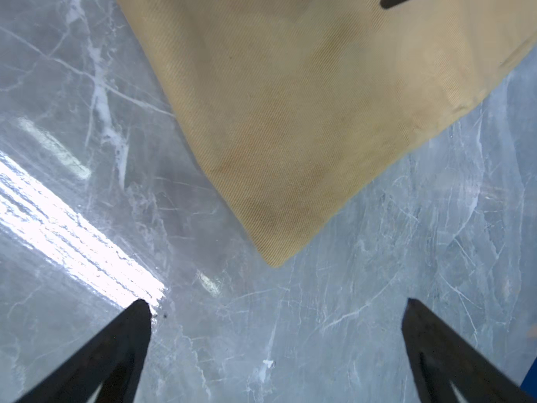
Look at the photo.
How far should the fingers shift up or down, in the wrist frame, to be in line with the cloth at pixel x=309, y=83?
up: 55 mm

Estimate how much forward motion is left before the fingertips draw level with the cloth.
around 116 mm

Must the jaws be moved left so they line up with the cloth? (Y/N)
N

